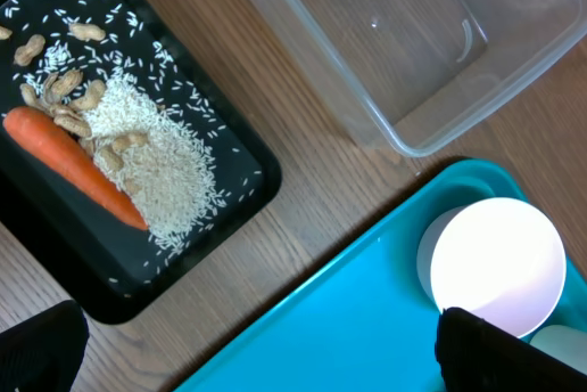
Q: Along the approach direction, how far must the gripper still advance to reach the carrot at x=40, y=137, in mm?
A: 198 mm
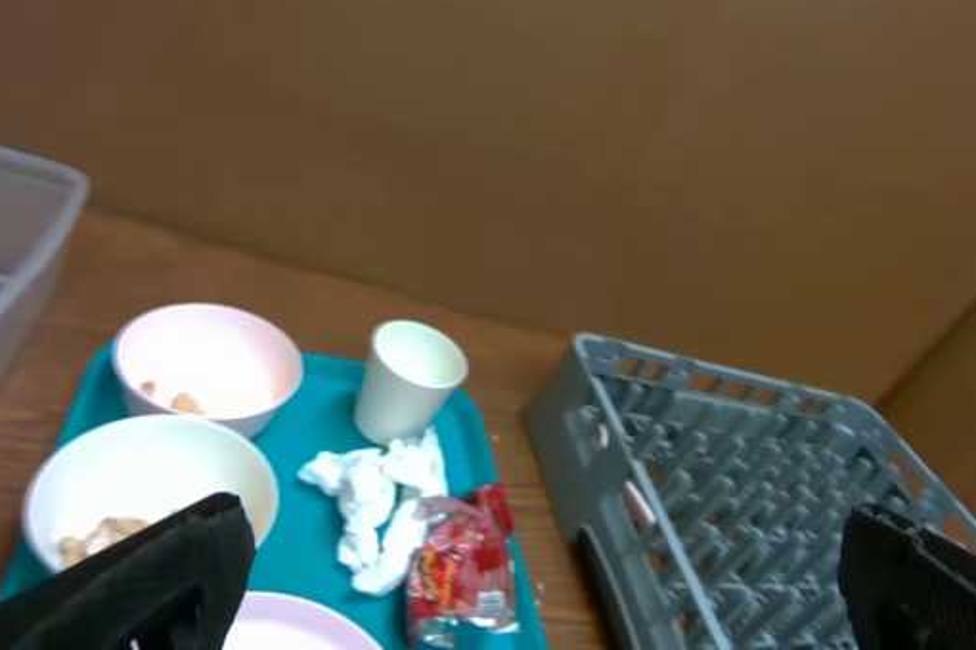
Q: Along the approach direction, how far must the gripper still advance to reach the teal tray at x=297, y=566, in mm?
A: 208 mm
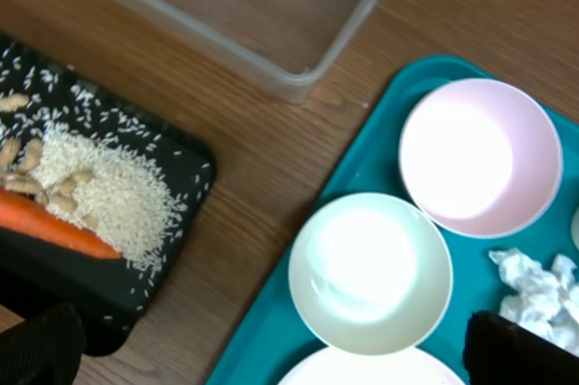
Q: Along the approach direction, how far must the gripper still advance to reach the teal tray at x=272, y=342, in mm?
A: 175 mm
